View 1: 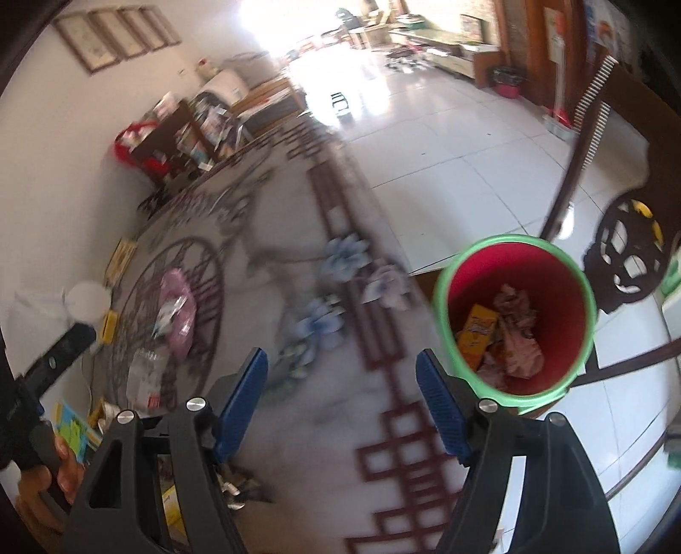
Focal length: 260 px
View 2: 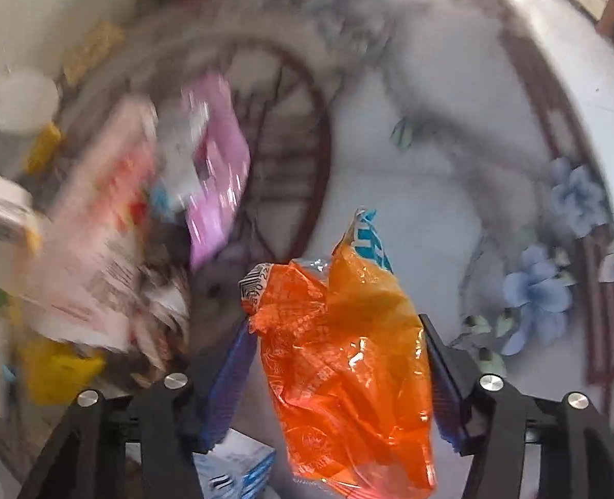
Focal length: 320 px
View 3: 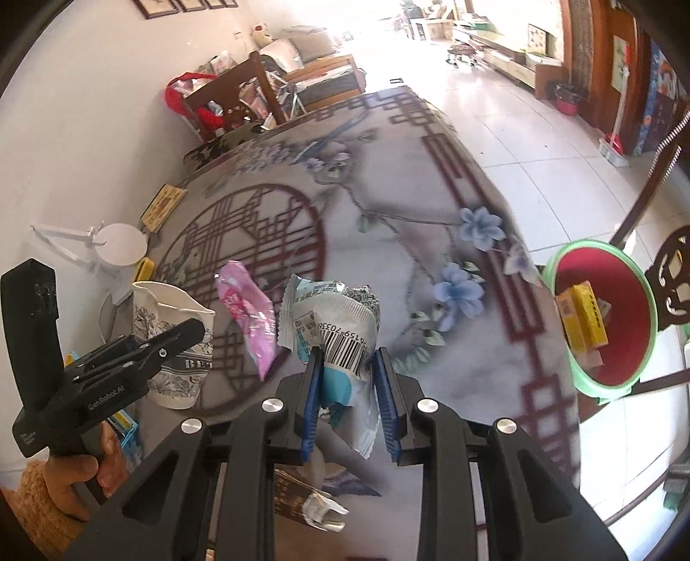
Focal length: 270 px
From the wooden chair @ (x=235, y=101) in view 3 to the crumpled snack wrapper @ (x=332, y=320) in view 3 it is 112.9 cm.
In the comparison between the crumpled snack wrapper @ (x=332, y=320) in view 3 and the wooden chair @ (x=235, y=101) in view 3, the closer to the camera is the crumpled snack wrapper.
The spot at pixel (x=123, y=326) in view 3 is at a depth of 46.7 cm.
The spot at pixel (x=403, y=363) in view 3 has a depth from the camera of 24.7 cm.
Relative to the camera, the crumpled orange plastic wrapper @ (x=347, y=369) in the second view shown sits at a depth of 9.2 cm.
